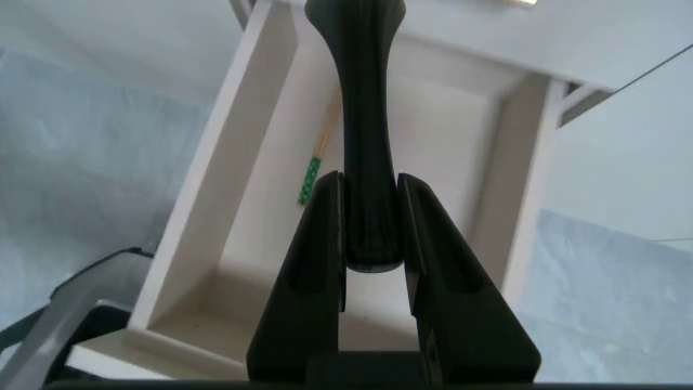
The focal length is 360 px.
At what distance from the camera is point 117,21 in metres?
0.47

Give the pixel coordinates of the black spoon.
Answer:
(357,98)

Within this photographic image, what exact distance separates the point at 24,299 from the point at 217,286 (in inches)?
31.19

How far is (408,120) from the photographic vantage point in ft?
1.69

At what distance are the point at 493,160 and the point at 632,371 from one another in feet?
2.45

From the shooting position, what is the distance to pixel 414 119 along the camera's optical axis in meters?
0.51

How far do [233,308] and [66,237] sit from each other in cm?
73.1

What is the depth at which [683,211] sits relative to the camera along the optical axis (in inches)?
21.48

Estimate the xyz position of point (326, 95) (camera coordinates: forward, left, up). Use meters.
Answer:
(0.512, 0.026, 0.146)

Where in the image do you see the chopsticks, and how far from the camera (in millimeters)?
(316, 163), 504 millimeters

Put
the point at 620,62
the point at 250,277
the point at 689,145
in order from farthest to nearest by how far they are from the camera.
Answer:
the point at 250,277
the point at 689,145
the point at 620,62

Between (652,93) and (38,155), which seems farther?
(38,155)

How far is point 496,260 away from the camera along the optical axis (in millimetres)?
388

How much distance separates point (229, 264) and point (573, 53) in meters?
0.46

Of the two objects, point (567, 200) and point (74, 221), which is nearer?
point (567, 200)

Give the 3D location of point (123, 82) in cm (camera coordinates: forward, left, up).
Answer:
(76.2, 47.9, 24.8)

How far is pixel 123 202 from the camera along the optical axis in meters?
0.94

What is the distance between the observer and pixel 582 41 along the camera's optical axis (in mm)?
274

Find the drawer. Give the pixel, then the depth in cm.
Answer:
(244,163), 46.2 cm

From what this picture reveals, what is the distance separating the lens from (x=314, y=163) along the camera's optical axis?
0.50 m
